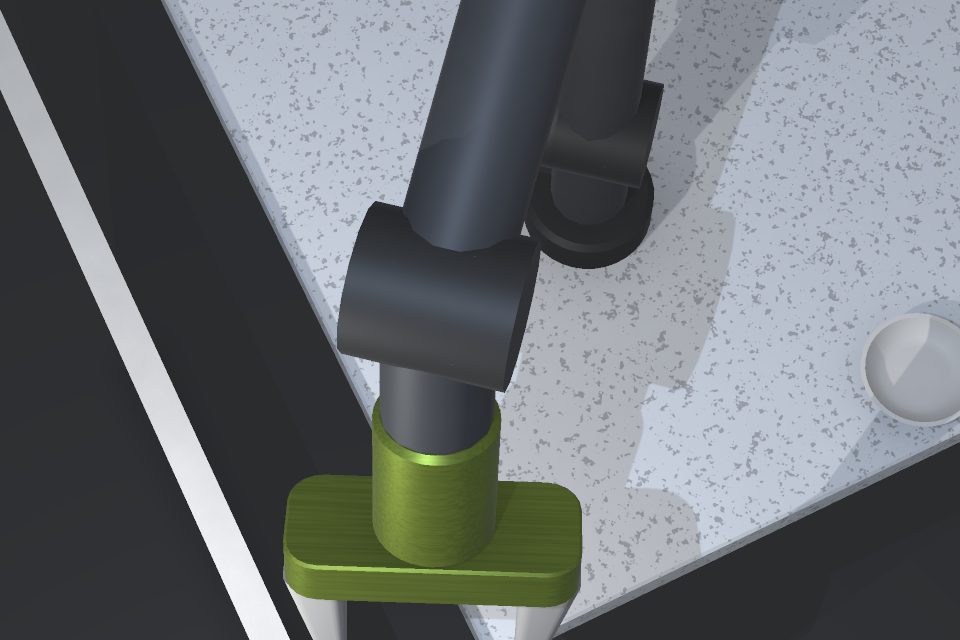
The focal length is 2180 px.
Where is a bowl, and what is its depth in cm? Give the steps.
Pixel: (914, 369)
Endpoints: (910, 314), (910, 424)
Size in pixels = 424 − 314 = 110 px
Real size ≈ 7.3 cm
Depth = focal length × real size ÷ size in pixels = 2180 × 7.3 ÷ 110 = 144.7 cm
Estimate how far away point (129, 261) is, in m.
2.330
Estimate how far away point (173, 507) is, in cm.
223.1
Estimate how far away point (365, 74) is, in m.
1.477
